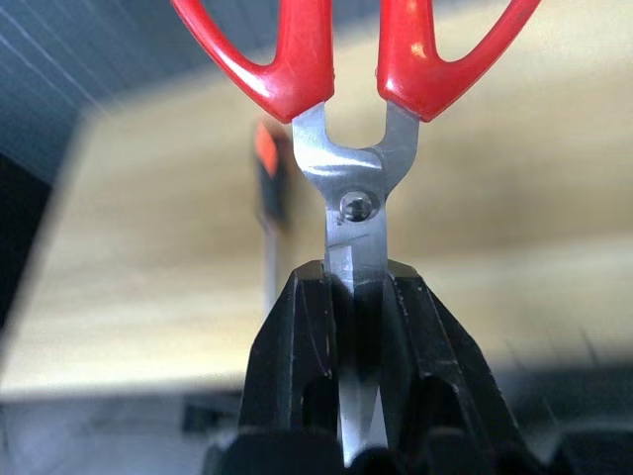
What depth does the camera see the surface at (216, 278) at? No need to be exact. Say it as you would aloud.
Twenty-seven centimetres.
What depth does the camera see the surface at (234, 247) at? No need to be exact. Say it as you would aloud.
Twenty-seven centimetres.
What depth does the camera see the surface at (353, 379) at? No need to be exact. Say it as you would aloud.
Nine centimetres.
